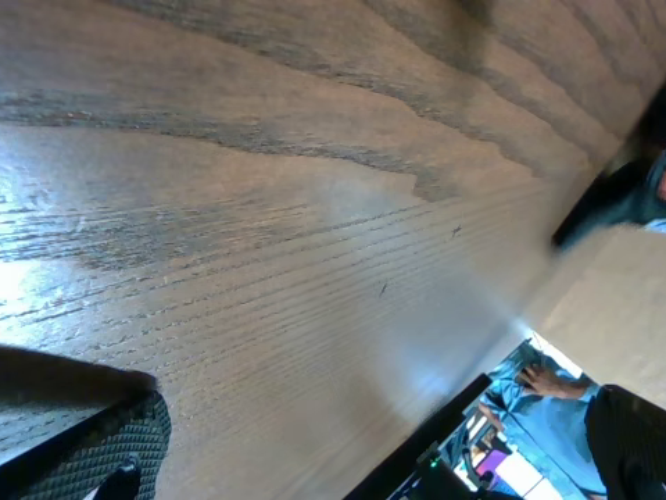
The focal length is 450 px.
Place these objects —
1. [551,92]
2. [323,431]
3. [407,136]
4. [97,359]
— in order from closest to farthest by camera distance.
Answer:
[97,359]
[407,136]
[551,92]
[323,431]

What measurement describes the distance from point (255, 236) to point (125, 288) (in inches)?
0.98

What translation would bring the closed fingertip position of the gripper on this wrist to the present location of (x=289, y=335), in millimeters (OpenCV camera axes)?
(-20, -10, 33)

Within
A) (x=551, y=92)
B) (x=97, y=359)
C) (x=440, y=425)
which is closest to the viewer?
(x=97, y=359)

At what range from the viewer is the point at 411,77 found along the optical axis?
0.298 feet

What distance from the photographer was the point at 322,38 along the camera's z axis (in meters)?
0.070

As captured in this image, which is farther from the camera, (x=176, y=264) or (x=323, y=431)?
(x=323, y=431)

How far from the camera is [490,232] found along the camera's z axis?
20.3 cm

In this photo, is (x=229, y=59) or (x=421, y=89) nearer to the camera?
(x=229, y=59)

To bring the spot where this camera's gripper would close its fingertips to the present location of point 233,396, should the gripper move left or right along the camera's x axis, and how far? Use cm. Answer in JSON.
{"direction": "left", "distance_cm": 3.6}

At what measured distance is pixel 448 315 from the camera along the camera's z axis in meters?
0.255

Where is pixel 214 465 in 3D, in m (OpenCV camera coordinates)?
(-0.039, 0.071, 0.152)

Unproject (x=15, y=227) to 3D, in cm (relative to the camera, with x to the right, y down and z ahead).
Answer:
(-3.8, -0.3, 5.8)

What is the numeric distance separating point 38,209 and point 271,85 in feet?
0.115

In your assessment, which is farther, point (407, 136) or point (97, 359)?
point (407, 136)

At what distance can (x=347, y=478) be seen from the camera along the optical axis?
389mm

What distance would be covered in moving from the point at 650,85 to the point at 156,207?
0.942 ft

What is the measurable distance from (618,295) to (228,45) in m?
0.984

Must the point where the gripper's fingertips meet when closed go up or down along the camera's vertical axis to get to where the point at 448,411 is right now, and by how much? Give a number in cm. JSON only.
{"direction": "down", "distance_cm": 18.2}

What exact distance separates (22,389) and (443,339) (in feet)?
0.820

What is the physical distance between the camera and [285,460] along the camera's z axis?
0.680ft

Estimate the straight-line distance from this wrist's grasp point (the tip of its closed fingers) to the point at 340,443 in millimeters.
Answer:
195

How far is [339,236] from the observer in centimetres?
11.2

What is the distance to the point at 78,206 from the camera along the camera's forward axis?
0.062 m

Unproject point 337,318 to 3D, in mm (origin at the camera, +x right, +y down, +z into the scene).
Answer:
(2, 22, 144)

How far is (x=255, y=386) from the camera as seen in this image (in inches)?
5.29

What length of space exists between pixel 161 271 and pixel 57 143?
0.095 ft
